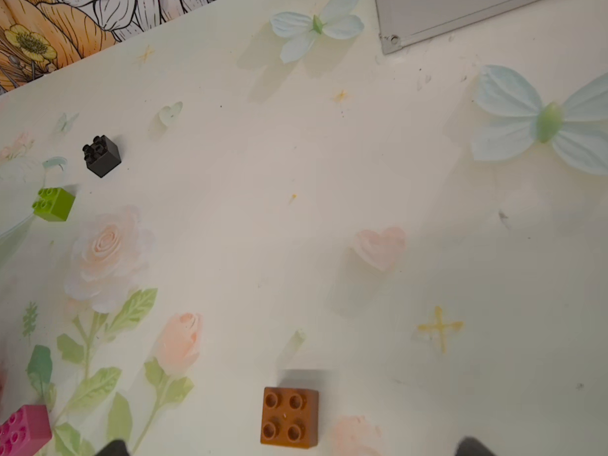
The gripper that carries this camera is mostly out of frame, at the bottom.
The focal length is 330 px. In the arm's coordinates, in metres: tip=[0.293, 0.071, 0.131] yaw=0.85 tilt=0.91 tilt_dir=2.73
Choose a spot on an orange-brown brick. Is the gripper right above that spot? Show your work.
Orange-brown brick: at (292, 405)
Spot straight below the gripper: (368, 428)
Error right in the picture ≈ -0.042 m
Error up in the picture ≈ 0.012 m
Picture right, in the arm's axes = (cos(yaw), sin(yaw)) = (cos(0.85), sin(0.85)) = (0.660, 0.751)
Picture up, in the arm's axes = (-sin(yaw), cos(yaw)) = (-0.751, 0.660)
Move = error right × picture right + error up × picture up = -0.042 × (0.660, 0.751) + 0.012 × (-0.751, 0.660) = (-0.037, -0.024) m
Goal = tip + move = (0.293, 0.071) + (-0.037, -0.024) = (0.256, 0.047) m
Length of the move = √((-0.037)² + (-0.024)²) = 0.044 m
Lined up (within 0.02 m)? 0.044 ≥ 0.02, so no
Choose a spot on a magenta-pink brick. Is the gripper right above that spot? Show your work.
Magenta-pink brick: at (22, 435)
Spot straight below the gripper: (368, 428)
Error right in the picture ≈ -0.280 m
Error up in the picture ≈ -0.012 m
Picture right, in the arm's axes = (cos(yaw), sin(yaw)) = (cos(0.85), sin(0.85)) = (0.660, 0.751)
Picture up, in the arm's axes = (-sin(yaw), cos(yaw)) = (-0.751, 0.660)
Move = error right × picture right + error up × picture up = -0.280 × (0.660, 0.751) + (-0.012) × (-0.751, 0.660) = (-0.176, -0.218) m
Goal = tip + move = (0.293, 0.071) + (-0.176, -0.218) = (0.117, -0.147) m
Length of the move = √((-0.176)² + (-0.218)²) = 0.280 m
Lined up (within 0.02 m)? 0.280 ≥ 0.02, so no
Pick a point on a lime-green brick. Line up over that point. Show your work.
Lime-green brick: at (55, 200)
Spot straight below the gripper: (368, 428)
Error right in the picture ≈ -0.338 m
Error up in the picture ≈ 0.214 m
Picture right, in the arm's axes = (cos(yaw), sin(yaw)) = (cos(0.85), sin(0.85)) = (0.660, 0.751)
Picture up, in the arm's axes = (-sin(yaw), cos(yaw)) = (-0.751, 0.660)
Move = error right × picture right + error up × picture up = -0.338 × (0.660, 0.751) + 0.214 × (-0.751, 0.660) = (-0.384, -0.113) m
Goal = tip + move = (0.293, 0.071) + (-0.384, -0.113) = (-0.091, -0.042) m
Length of the move = √((-0.384)² + (-0.113)²) = 0.400 m
Lined up before moving (within 0.02 m)? 0.400 ≥ 0.02, so no
